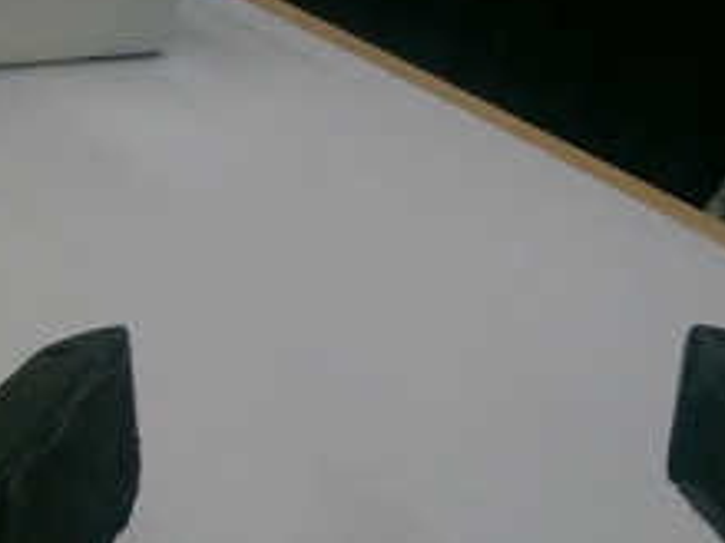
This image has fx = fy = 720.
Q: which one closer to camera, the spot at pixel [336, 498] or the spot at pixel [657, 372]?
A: the spot at pixel [336, 498]
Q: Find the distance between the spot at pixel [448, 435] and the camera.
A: 9.1 inches
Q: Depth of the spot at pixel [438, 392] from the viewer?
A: 9.8 inches
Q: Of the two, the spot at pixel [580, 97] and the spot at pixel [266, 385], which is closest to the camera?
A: the spot at pixel [266, 385]
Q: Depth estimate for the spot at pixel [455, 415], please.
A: 9.5 inches
